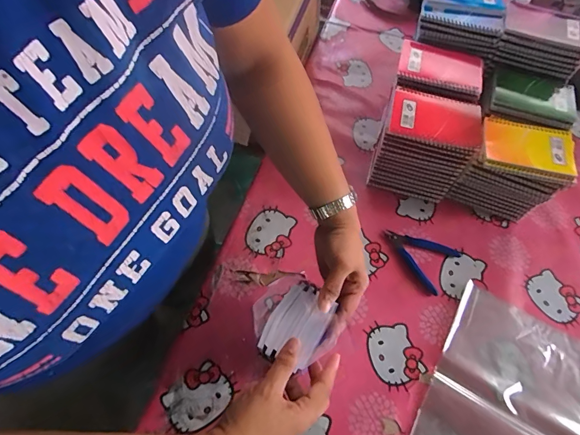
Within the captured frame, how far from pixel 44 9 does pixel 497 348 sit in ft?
1.998

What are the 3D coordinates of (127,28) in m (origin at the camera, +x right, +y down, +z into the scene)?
(-0.086, -0.101, 0.205)

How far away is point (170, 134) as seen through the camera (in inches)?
9.53

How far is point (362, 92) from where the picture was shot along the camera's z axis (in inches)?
29.53

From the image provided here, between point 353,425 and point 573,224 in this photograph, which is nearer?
point 353,425

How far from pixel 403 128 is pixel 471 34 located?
22.8cm

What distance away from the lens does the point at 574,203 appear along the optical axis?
2.035 ft

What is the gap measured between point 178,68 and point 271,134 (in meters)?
0.209

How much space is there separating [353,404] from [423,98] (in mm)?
450

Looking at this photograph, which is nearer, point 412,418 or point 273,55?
point 273,55

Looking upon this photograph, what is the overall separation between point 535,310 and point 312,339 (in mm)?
377

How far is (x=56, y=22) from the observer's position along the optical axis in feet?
0.589

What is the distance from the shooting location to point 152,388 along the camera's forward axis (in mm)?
741

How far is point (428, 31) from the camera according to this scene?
1.948 ft

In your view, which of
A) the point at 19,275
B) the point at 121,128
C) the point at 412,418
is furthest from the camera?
the point at 412,418

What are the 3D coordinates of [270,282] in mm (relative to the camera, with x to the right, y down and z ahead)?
(-26, 98, 582)

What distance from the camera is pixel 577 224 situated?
0.601 m

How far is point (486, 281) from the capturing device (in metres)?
0.567

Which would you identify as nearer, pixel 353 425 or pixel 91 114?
pixel 91 114

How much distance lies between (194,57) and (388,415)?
1.586 feet

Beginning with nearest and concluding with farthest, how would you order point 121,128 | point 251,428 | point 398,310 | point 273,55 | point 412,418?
point 121,128 < point 251,428 < point 273,55 < point 412,418 < point 398,310

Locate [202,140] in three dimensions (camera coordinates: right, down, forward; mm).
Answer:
(-59, -53, 264)

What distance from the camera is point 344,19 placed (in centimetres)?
84.5
